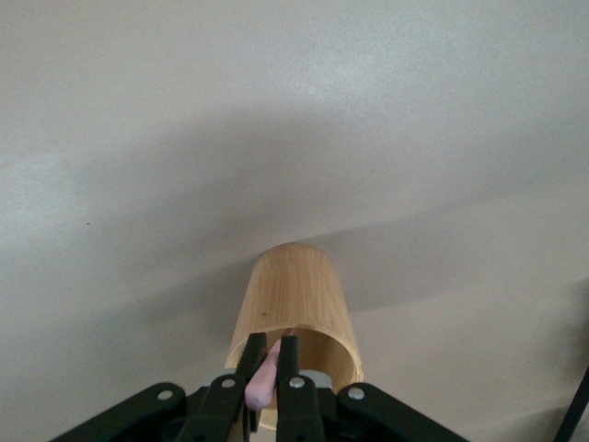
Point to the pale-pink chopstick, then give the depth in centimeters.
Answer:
(267, 378), 12.3 centimeters

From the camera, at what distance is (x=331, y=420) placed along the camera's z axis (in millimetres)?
106

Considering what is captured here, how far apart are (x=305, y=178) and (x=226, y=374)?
7.87 inches

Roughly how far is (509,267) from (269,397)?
0.943 feet

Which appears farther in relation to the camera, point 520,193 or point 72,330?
point 72,330

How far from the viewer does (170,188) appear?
11.87 inches

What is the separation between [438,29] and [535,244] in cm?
20.2

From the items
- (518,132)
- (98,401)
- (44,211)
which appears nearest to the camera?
(518,132)

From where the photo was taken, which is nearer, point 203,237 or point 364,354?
point 203,237

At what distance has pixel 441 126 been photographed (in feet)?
0.933

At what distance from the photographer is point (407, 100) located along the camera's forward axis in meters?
0.279

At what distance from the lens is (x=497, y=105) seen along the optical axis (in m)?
0.279

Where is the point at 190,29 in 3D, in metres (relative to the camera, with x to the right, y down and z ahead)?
(-0.080, -0.144, 0.265)

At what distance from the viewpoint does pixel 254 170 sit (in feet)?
0.973

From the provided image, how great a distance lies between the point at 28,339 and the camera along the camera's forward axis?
348 millimetres

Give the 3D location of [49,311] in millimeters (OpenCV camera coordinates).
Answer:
(-238, 86, 339)

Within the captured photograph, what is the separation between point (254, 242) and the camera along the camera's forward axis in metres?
0.316

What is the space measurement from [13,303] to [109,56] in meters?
0.249
